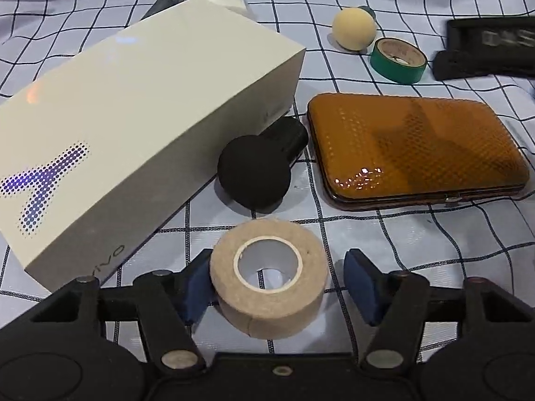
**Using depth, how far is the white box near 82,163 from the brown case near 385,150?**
around 15.7 cm

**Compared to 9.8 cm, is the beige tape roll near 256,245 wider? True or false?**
false

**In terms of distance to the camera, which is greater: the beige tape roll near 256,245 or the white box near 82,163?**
the beige tape roll

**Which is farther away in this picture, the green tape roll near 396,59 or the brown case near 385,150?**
the green tape roll

